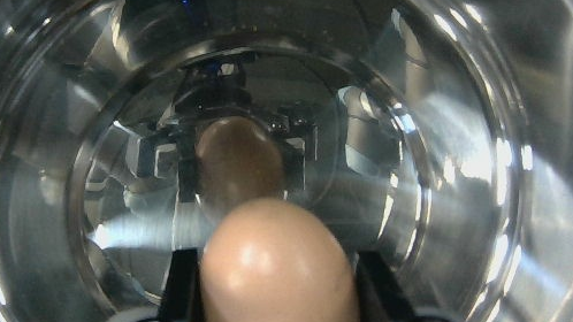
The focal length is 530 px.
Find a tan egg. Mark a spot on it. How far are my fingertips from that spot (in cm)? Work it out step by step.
Where the fingertips would meet: at (275, 281), depth ≈ 16.0 cm
Tan egg: at (281, 304), depth ≈ 12.7 cm
Forward = object depth - fingertip depth = 12.7 - 16.0 = -3.3 cm
Right of the fingertips ≈ -0.1 cm
Down from the fingertips ≈ -0.7 cm
Straight-line distance = √(forward² + right² + down²) = √((-3.3)² + (-0.1)² + (-0.7)²) = 3.4 cm
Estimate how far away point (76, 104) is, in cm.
18.0
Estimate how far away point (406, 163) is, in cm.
20.7
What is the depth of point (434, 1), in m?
0.166
